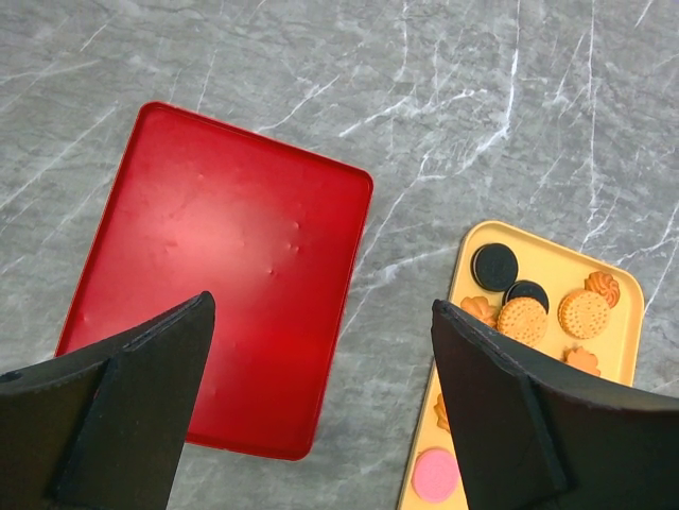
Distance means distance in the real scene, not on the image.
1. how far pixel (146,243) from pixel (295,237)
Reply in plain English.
The direct distance between pixel (146,243) and pixel (295,237) works out to 117 mm.
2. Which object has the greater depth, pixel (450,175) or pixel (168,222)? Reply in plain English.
Of the two, pixel (450,175) and pixel (168,222), the farther is pixel (450,175).
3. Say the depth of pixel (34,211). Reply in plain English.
Pixel (34,211) has a depth from the camera of 305 mm.
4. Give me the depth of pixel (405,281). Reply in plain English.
From the viewpoint of this photo, pixel (405,281) is 377 mm away.
